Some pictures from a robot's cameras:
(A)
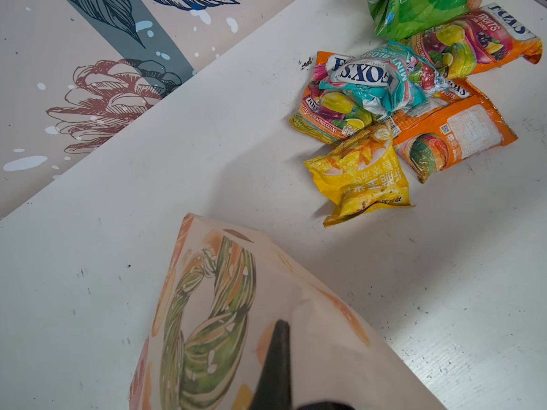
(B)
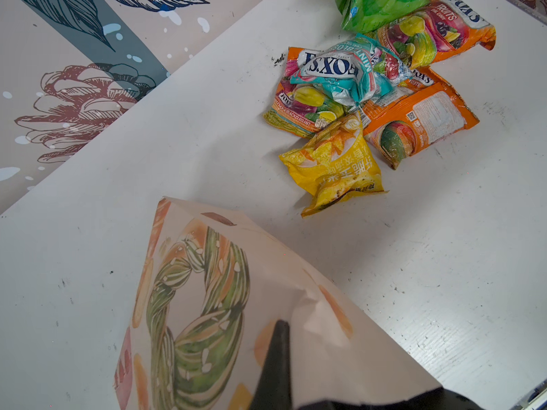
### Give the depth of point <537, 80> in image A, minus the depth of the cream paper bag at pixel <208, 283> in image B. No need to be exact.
6 inches

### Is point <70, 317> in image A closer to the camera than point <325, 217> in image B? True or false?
false

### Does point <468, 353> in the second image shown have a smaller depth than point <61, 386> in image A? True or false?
true

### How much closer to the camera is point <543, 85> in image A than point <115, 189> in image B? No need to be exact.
6 inches

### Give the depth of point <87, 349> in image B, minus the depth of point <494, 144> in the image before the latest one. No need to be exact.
4 inches

